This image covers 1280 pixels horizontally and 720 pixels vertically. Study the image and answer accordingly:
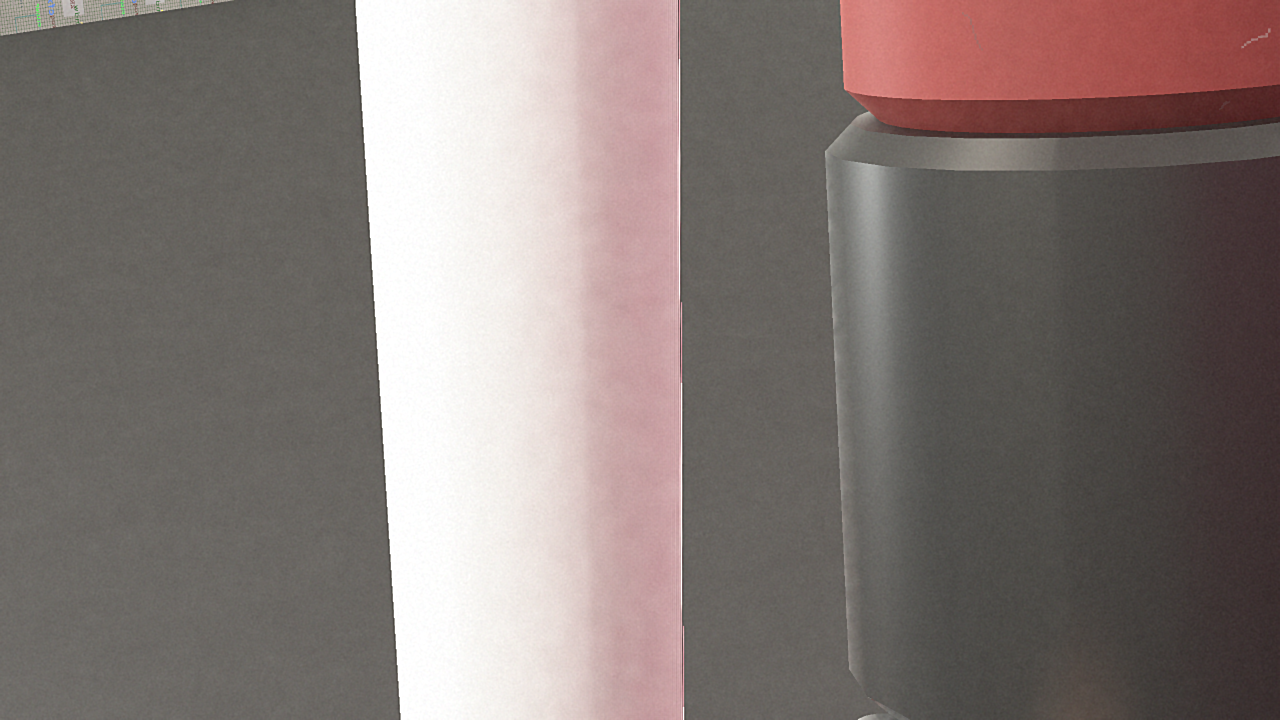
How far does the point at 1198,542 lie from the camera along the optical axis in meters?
0.186

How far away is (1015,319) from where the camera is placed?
0.609 ft

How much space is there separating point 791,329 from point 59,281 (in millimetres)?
775

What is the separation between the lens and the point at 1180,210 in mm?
181

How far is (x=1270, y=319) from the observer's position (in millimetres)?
184

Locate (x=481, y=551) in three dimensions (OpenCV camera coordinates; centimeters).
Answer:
(-3.2, 3.9, 46.9)

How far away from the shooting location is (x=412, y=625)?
488 mm

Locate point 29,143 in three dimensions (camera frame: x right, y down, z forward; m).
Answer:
(-0.854, -0.303, 3.231)

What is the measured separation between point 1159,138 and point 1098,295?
1.3 cm

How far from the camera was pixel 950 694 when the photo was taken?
196mm

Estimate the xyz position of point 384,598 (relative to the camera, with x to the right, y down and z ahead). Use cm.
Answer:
(-13.8, 12.8, 124.4)

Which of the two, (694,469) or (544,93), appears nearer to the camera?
(544,93)

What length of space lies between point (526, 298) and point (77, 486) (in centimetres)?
111.0

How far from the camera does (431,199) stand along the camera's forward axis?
0.441 metres

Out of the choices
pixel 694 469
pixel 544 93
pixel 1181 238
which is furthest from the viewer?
pixel 694 469

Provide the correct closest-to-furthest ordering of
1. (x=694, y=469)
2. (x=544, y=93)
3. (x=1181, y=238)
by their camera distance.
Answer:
(x=1181, y=238), (x=544, y=93), (x=694, y=469)

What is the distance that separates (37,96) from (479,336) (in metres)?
3.541

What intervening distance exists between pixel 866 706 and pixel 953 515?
2.889 ft

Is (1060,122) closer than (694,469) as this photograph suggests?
Yes

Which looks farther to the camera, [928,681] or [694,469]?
[694,469]

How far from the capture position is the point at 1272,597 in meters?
0.189

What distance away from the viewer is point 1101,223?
7.15 inches

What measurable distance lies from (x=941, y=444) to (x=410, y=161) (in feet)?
0.863
